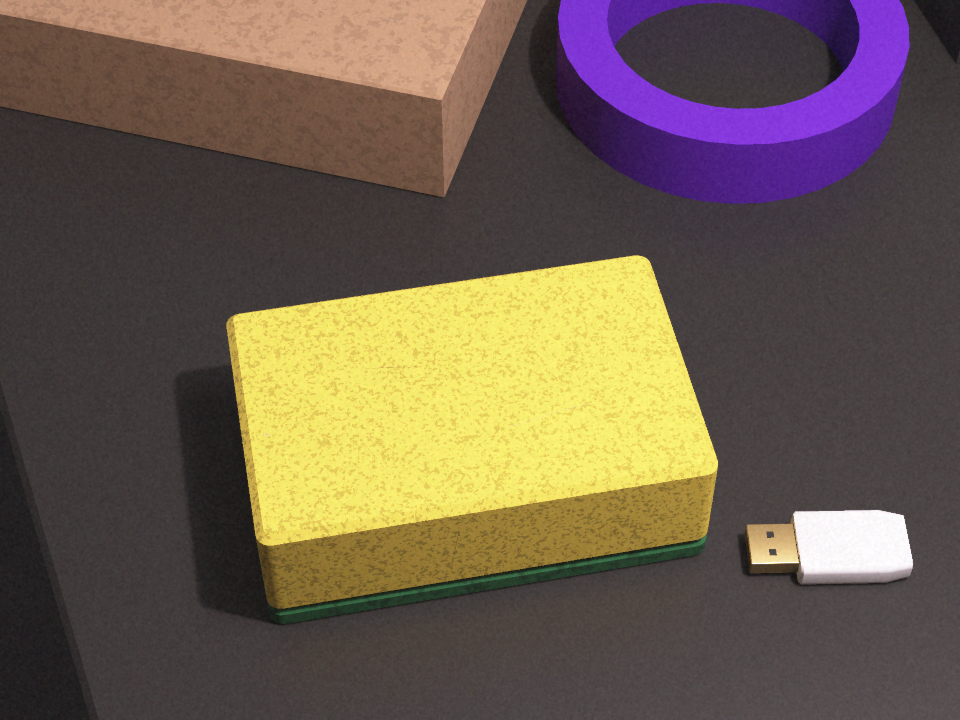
**When you look at this photo, can you tell me which of the two, the spot at pixel (893,33) or the sponge at (468,437), is positioned farther away from the camera that took it?**
The spot at pixel (893,33).

**What distance is there between the spot at pixel (893,33) and the plug at (832,547)?**
~0.178 m.

**The spot at pixel (430,11) is how far from the camera?**
~0.539 m.

**depth of the plug at (832,547)**
~0.459 m.

**In terms of depth, which comes first from the camera: the spot at pixel (202,129) or the spot at pixel (276,574)?**
The spot at pixel (276,574).

